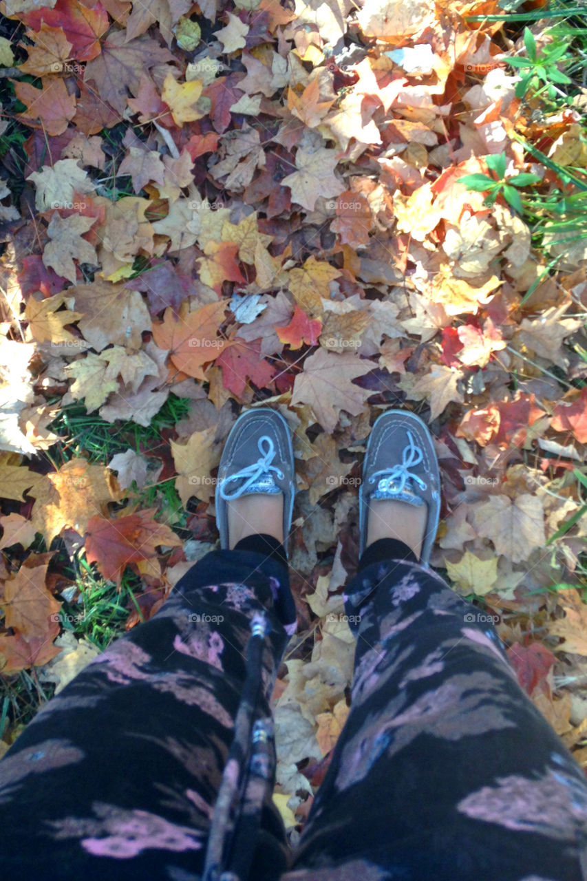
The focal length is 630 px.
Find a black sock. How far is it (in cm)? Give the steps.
Position in the image: (386, 553)
Edge pixels: (360, 557), (411, 549)
Size in pixels = sqrt((411 - 360)**2 + (557 - 549)**2) = 52 px
Real size ~ 7.0 cm
Depth = focal length * real size / size in pixels = 630 * 7.0 / 52 = 84.8 cm
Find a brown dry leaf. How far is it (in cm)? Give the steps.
Position in the image: (73, 497)
Edge pixels: (34, 526), (109, 471)
Size in pixels = sqrt((109 - 34)**2 + (526 - 471)**2) = 93 px
Real size ~ 13.8 cm
Depth = focal length * real size / size in pixels = 630 * 13.8 / 93 = 93.5 cm
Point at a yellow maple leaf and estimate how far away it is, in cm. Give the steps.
Position in the image: (312, 283)
Edge pixels: (304, 311), (319, 260)
Size in pixels = sqrt((319 - 304)**2 + (311 - 260)**2) = 53 px
Real size ~ 7.9 cm
Depth = focal length * real size / size in pixels = 630 * 7.9 / 53 = 93.9 cm
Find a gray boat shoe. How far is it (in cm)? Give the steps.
Position in the image: (401, 471)
Edge pixels: (394, 409), (422, 565)
Size in pixels = sqrt((422 - 394)**2 + (565 - 409)**2) = 158 px
Real size ~ 23.5 cm
Depth = focal length * real size / size in pixels = 630 * 23.5 / 158 = 93.7 cm
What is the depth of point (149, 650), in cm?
62.3
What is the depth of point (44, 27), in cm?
90.3
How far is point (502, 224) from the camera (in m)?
0.894
